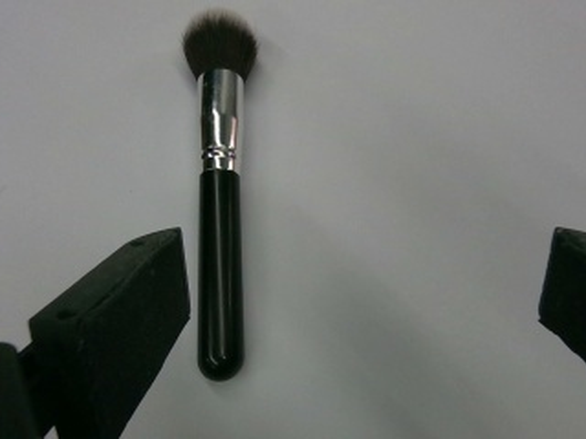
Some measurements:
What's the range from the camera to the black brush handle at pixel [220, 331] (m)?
0.146

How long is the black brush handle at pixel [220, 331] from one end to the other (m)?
0.081

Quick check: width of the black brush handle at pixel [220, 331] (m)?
0.015

